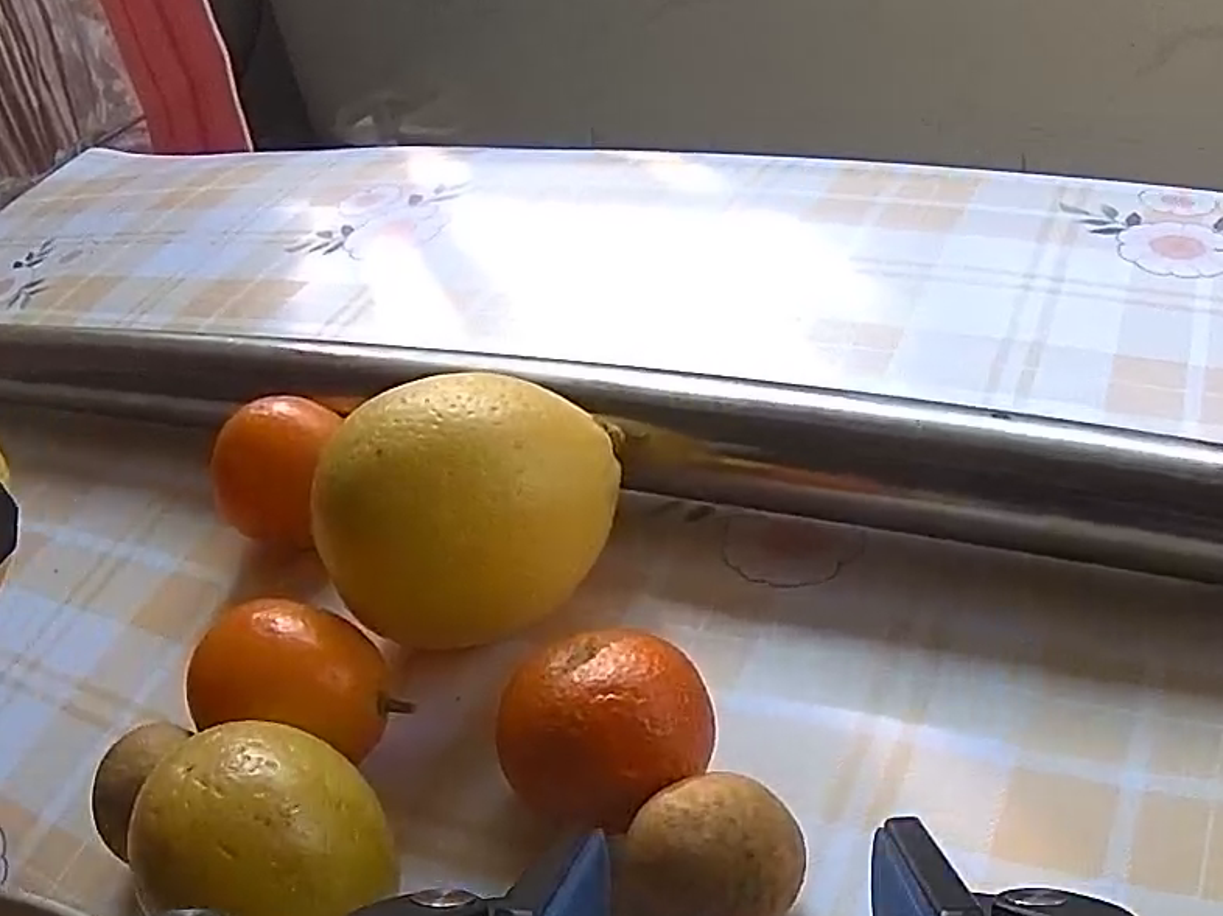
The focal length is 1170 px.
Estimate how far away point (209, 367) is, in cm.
30.1
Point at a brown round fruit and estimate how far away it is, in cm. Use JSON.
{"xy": [711, 851], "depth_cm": 17.5}
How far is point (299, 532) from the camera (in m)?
0.262
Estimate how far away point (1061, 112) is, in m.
1.274
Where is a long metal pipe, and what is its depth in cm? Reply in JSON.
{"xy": [858, 459], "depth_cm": 23.6}
